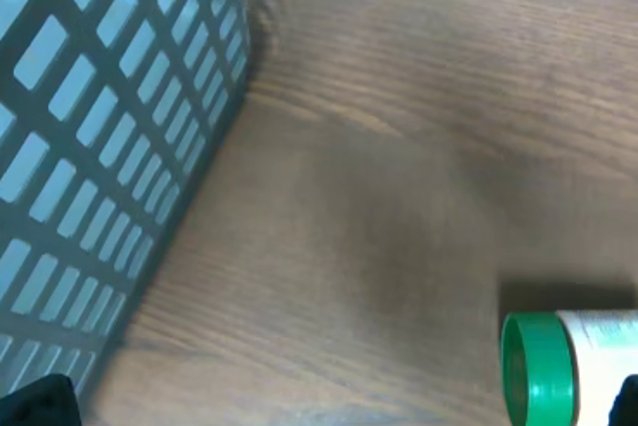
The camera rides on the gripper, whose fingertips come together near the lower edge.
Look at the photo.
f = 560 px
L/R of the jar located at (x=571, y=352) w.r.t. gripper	right
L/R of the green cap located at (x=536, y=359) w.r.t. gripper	right
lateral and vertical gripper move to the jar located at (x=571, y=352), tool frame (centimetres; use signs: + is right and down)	11.4, 11.2
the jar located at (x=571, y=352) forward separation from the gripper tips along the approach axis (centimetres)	14.4
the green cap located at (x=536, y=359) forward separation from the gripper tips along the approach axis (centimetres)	14.4
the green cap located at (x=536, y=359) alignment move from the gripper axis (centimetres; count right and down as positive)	9.7, 11.6
